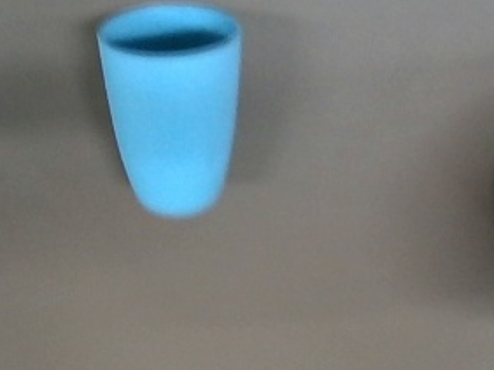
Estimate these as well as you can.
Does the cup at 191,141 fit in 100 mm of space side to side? yes
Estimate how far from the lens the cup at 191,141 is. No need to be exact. about 365 mm
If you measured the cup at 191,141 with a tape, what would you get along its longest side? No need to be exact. about 123 mm
